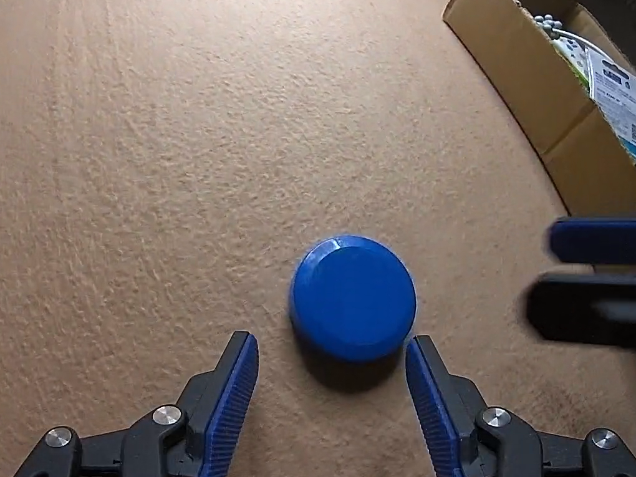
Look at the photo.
If this photo were printed and then turned round through a half circle, which side would the cardboard box seen at (529,64) be on, left or right? -> Left.
Would the cardboard box seen at (529,64) appear on the left or right if this photo were shown unmirrored? -> Right.
